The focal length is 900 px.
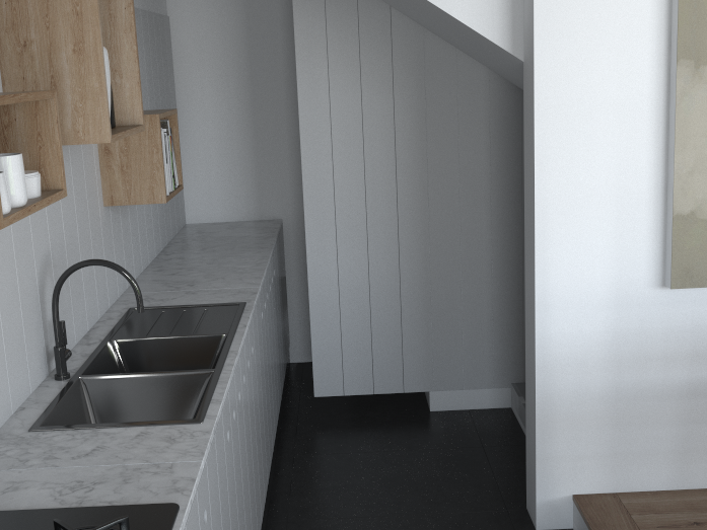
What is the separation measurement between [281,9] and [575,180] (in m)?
2.47

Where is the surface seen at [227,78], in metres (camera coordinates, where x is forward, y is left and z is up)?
(5.08, 0.72, 1.07)

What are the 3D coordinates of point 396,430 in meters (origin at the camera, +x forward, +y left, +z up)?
(4.42, -0.21, -0.81)

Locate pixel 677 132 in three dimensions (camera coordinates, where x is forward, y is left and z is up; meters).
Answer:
(3.07, -1.10, 0.45)

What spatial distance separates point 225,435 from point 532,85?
159 cm

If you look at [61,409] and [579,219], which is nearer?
[61,409]

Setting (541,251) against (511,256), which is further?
(511,256)

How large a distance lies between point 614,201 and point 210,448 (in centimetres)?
173

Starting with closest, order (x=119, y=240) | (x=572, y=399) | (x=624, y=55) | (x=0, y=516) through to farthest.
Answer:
(x=0, y=516) < (x=624, y=55) < (x=572, y=399) < (x=119, y=240)

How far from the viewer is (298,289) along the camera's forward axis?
211 inches

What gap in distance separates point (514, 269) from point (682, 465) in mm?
1358

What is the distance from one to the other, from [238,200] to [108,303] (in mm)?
1883

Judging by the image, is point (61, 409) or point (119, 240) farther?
point (119, 240)

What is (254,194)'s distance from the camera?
5.23 m

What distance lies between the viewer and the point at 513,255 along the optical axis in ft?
14.6

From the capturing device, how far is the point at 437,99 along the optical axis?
4.28 metres

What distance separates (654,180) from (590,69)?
18.0 inches

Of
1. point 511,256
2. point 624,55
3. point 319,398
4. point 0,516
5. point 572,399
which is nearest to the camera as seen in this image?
point 0,516

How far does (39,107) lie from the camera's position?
2.12m

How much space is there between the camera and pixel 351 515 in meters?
3.62

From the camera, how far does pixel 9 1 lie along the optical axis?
2.38 metres

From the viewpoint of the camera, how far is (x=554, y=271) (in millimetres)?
3230

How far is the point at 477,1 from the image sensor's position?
10.4 ft
